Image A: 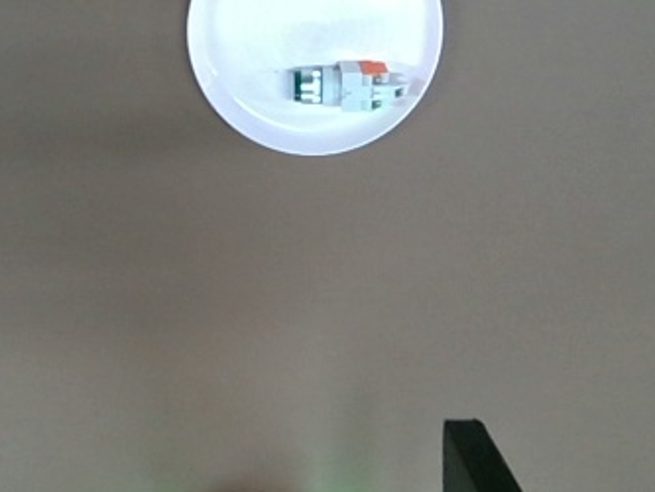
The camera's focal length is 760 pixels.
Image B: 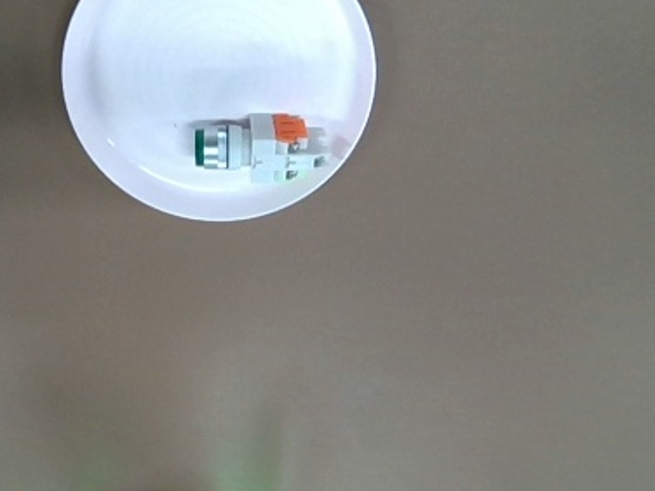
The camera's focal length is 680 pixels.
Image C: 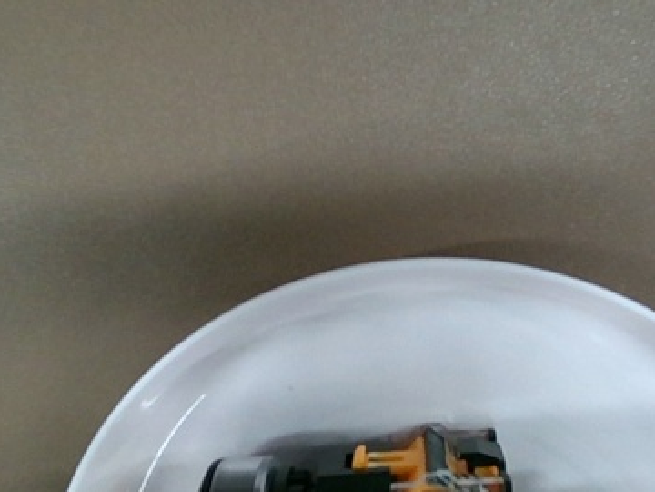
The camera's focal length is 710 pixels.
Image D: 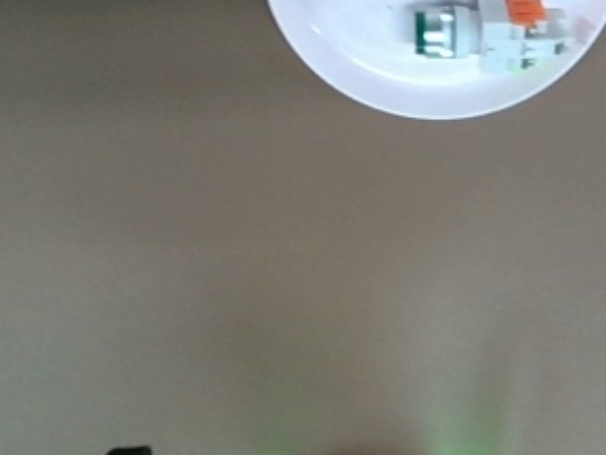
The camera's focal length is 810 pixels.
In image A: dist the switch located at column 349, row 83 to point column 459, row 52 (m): 0.09
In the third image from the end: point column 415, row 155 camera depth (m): 0.46
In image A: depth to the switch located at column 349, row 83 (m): 0.54
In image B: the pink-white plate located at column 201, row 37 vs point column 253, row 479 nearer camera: pink-white plate located at column 201, row 37
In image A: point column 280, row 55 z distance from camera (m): 0.56
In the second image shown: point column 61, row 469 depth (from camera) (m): 0.60
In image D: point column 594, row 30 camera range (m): 0.41
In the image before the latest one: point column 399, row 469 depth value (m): 0.15
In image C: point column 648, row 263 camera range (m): 0.16
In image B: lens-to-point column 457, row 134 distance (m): 0.46
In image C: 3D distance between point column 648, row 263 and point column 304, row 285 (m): 0.08
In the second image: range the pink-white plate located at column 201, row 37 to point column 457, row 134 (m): 0.18
